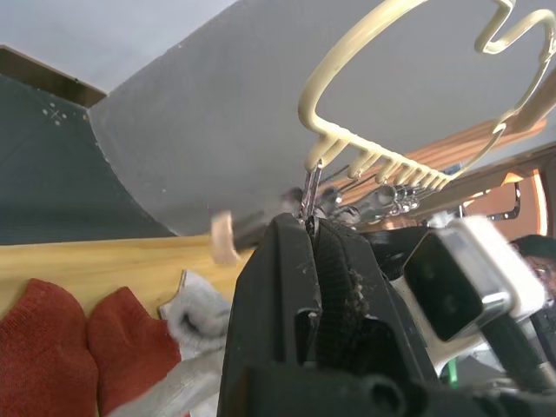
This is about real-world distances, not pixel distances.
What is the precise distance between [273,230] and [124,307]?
31.1 cm

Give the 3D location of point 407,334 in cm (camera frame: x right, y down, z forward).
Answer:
(2.4, 2.4, 6.5)

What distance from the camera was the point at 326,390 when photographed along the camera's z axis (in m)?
0.049

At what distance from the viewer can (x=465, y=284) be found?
0.367 feet

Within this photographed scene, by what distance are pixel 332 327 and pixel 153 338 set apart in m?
0.318

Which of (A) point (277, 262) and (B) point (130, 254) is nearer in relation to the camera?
(A) point (277, 262)

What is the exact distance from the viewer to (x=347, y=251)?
78 millimetres

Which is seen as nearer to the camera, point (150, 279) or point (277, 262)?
point (277, 262)

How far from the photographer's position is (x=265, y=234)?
0.083m

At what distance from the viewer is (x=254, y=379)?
0.047 metres

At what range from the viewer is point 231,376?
60 millimetres

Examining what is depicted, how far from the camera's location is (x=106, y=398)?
0.938 feet

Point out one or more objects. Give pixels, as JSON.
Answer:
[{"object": "clip", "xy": [310, 190]}]

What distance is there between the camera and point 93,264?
33.8cm

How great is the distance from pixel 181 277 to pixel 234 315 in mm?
356

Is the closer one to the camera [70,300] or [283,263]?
[283,263]

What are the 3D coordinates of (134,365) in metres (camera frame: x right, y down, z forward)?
(-0.133, 0.143, 0.313)

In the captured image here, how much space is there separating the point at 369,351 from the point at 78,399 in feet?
0.976
